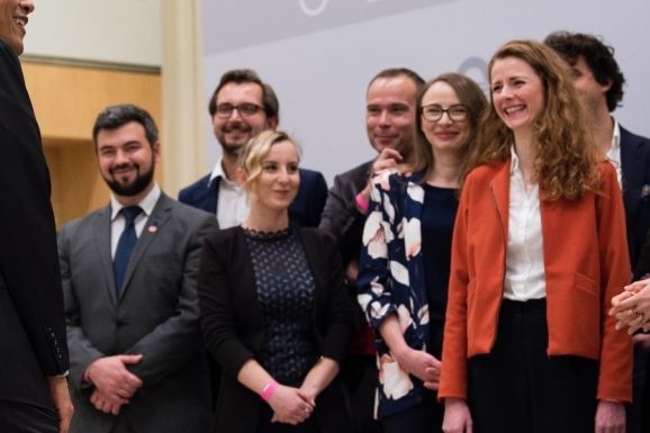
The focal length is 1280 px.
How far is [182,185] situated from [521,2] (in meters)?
2.77

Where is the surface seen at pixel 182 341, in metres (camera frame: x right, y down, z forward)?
(-0.45, 0.39, 4.04)

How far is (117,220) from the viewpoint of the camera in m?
4.30

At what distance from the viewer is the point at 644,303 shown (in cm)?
309

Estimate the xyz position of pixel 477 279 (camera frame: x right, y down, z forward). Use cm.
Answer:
(39, 16, 333)

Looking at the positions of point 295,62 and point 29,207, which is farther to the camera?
point 295,62

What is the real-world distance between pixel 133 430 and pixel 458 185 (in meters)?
1.28

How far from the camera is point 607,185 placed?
3376 mm

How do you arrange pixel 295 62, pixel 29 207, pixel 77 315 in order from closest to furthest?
pixel 29 207
pixel 77 315
pixel 295 62

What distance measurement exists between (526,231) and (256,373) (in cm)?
92

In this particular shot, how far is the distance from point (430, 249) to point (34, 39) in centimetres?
344

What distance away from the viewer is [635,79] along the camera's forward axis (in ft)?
13.7

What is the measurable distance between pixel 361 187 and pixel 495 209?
0.81 meters

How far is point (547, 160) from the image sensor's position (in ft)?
11.0

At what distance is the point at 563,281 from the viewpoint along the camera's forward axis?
324 centimetres

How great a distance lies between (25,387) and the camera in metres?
2.45

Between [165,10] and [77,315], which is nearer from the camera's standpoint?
[77,315]

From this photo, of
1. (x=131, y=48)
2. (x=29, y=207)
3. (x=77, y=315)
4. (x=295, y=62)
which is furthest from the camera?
(x=131, y=48)

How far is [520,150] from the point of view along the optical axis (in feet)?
11.4

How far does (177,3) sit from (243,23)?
5.03 ft

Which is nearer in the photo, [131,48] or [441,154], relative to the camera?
[441,154]

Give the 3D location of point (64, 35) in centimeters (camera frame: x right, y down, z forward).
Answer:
(-135, -94, 657)

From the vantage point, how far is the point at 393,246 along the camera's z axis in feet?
12.3
